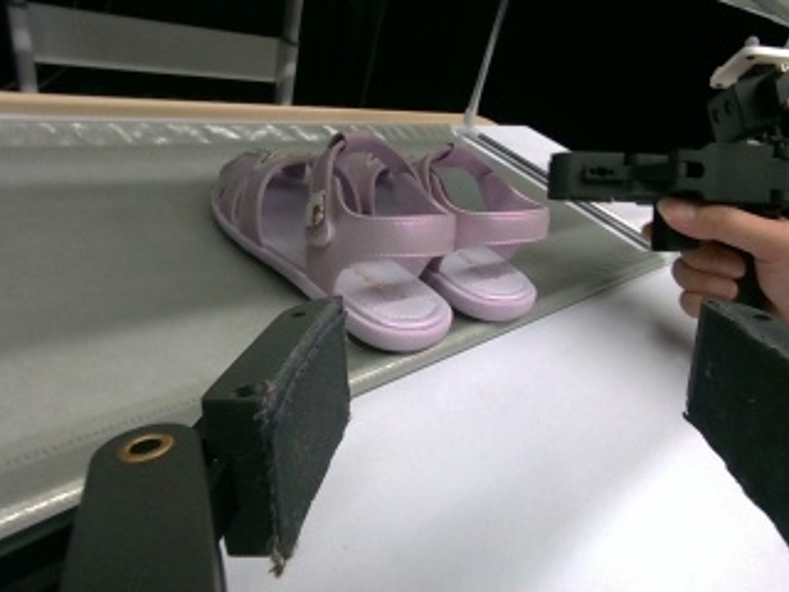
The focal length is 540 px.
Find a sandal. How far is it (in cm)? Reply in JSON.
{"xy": [341, 223], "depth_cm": 22.6}
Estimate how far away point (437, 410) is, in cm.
23.5
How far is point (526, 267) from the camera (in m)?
0.363
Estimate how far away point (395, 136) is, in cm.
49.3
